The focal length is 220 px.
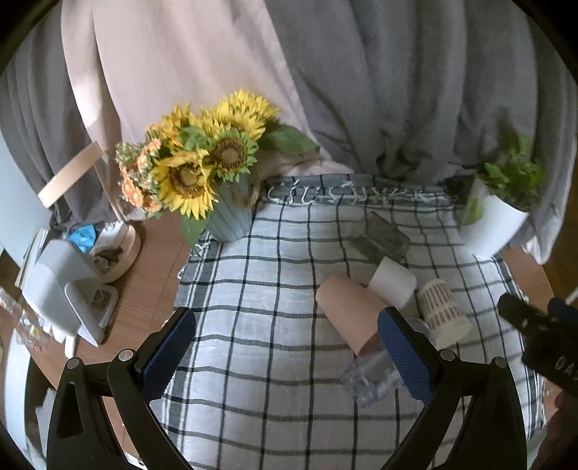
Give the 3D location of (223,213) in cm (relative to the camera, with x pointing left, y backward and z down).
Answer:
(11.1, -37.7, -5.6)

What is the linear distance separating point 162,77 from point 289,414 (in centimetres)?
59.4

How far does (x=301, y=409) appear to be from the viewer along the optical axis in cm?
23.5

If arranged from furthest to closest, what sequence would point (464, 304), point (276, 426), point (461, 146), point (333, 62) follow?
point (461, 146) > point (464, 304) > point (333, 62) > point (276, 426)

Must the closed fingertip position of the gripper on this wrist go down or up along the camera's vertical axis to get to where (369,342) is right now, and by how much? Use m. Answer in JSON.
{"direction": "down", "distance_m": 0.080}

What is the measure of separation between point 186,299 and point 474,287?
543 millimetres

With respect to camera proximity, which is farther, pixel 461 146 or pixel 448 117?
pixel 461 146

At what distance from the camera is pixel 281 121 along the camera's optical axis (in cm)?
38.6

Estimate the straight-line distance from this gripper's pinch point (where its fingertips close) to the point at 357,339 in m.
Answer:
0.160

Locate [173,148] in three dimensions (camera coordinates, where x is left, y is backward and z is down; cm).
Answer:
(14.3, -23.6, -12.3)

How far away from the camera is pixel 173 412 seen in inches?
9.11

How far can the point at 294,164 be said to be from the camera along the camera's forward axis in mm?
491

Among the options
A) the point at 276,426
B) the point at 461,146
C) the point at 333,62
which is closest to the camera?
the point at 276,426

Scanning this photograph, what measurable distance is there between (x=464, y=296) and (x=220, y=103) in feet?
1.757

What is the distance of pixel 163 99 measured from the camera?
1.030 ft

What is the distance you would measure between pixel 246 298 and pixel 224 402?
173 millimetres

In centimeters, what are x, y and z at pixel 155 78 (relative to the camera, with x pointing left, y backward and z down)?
(24.8, -27.6, -31.6)

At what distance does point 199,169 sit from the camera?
23.9 centimetres

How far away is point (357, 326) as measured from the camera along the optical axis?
0.245m

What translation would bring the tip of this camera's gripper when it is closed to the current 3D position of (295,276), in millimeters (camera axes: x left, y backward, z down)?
(-16, -249, 18)

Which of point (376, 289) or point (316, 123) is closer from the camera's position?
point (376, 289)

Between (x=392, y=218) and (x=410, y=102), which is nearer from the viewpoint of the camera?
(x=410, y=102)

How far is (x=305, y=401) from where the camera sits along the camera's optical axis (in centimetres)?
24.3

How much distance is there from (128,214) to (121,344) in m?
0.401

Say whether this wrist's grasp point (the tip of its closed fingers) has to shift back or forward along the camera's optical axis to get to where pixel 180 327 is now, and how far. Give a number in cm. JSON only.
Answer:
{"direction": "back", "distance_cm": 4.3}

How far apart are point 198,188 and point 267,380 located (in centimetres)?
27.4

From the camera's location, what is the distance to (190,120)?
25.9 centimetres
